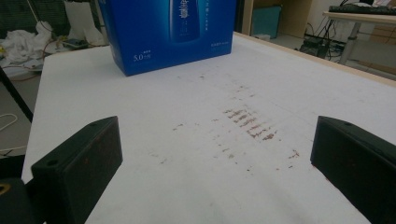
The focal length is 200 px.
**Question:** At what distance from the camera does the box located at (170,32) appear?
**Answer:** About 430 mm

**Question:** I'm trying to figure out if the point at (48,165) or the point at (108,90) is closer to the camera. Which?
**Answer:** The point at (48,165)

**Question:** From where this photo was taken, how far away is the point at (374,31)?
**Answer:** About 1581 mm

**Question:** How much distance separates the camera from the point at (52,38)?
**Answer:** About 3131 mm

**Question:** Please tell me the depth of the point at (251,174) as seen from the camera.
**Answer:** About 211 mm

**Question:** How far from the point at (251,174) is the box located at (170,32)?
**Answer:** About 340 mm

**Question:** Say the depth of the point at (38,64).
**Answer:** About 2862 mm

